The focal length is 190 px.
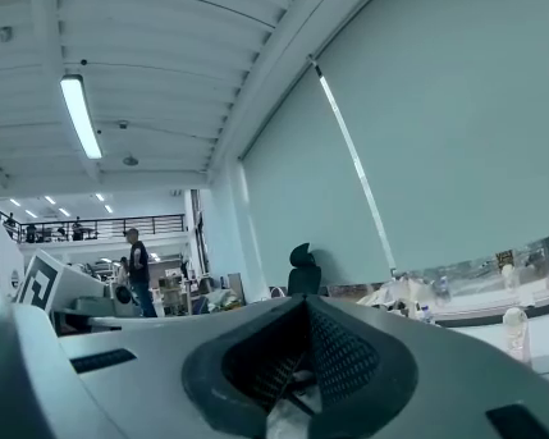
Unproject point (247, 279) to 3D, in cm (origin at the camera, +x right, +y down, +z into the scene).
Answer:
(-34.8, 76.1, 243.6)

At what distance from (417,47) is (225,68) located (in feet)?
5.756

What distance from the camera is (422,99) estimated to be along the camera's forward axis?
2.323ft

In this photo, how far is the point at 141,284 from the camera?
2911 mm

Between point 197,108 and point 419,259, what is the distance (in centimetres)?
263.9

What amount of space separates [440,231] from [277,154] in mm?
1625

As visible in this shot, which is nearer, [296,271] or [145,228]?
[296,271]

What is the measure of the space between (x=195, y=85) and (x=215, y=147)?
111.9 centimetres

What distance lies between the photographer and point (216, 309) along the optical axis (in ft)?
7.025

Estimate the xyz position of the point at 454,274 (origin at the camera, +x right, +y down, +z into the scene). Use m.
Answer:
(1.166, 0.396, 0.930)

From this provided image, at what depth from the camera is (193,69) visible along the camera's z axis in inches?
62.65

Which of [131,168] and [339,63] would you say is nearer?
[339,63]

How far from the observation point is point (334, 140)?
1.275 m

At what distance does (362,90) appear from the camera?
1.013 metres

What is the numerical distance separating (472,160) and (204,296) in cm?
283.7

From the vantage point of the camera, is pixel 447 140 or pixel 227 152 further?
pixel 227 152

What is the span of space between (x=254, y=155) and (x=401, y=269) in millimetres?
2086

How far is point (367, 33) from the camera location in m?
0.879

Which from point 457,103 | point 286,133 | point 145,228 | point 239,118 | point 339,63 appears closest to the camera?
point 457,103

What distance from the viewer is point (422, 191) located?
798 mm

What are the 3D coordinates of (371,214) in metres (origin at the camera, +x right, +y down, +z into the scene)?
(0.591, -0.025, 1.082)

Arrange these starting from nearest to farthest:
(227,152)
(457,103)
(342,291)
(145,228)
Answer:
(457,103), (342,291), (227,152), (145,228)

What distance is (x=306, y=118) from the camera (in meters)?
1.507
